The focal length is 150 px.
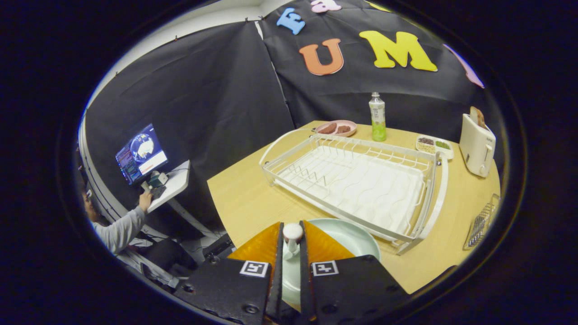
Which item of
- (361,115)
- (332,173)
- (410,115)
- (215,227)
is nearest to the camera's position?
(332,173)

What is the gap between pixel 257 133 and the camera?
979 millimetres

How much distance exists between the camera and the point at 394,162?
0.347 meters

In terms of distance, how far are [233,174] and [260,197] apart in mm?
237

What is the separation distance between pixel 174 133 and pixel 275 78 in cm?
84.0

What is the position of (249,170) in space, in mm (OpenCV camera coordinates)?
(-173, 17, 552)

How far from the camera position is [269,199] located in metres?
0.363

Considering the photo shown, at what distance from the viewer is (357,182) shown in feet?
1.131

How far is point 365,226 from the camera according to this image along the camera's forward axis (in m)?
0.194

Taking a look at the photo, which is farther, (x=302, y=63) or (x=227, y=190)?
(x=302, y=63)

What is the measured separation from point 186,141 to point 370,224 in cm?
102.7

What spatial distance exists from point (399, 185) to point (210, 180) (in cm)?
66.4

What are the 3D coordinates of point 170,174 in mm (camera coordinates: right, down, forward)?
(-909, 64, 790)

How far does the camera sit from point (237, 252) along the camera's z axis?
0.255 feet

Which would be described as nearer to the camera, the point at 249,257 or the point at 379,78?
the point at 249,257

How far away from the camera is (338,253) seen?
7.8 cm

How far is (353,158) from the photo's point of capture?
440 mm

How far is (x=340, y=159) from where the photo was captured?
0.454 metres

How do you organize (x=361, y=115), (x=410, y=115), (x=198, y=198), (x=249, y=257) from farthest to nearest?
(x=198, y=198)
(x=361, y=115)
(x=410, y=115)
(x=249, y=257)

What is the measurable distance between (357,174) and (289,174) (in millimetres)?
204

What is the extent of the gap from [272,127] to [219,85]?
53.4 cm

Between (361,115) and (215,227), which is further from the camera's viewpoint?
(215,227)

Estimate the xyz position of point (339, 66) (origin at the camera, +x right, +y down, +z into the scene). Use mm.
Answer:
(263, -658, 601)
